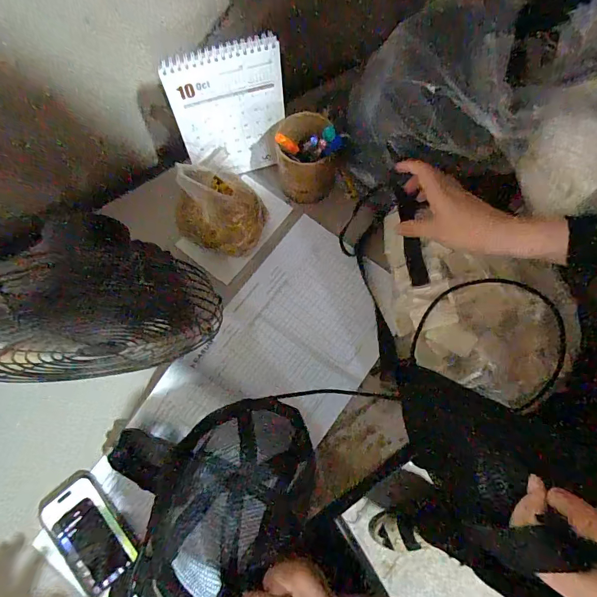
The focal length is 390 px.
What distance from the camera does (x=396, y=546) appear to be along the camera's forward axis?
1.108 metres

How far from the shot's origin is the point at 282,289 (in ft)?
1.814

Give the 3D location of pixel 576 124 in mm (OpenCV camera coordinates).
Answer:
(287, -179, 398)

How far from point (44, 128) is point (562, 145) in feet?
2.063

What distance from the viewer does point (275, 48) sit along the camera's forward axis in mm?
446

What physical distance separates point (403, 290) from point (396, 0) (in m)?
0.399

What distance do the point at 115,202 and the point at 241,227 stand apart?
0.670 feet

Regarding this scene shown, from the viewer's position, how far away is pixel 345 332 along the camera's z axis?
0.533 meters

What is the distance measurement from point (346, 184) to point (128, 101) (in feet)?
1.069

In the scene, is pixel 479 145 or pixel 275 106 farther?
pixel 275 106

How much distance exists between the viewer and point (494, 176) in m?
0.450

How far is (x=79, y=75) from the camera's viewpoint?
1.597ft

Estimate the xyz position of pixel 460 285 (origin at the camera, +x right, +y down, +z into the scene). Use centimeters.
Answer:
(20.5, -1.6, 48.9)

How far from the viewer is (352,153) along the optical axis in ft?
1.681

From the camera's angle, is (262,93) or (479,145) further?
(262,93)

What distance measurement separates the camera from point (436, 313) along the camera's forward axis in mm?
502

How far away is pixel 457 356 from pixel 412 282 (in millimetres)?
108

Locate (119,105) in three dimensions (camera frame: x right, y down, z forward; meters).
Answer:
(-0.249, -0.269, 0.537)

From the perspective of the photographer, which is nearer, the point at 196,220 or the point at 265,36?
the point at 265,36

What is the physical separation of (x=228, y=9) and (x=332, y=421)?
56.1 cm

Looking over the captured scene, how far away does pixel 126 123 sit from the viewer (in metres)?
0.561
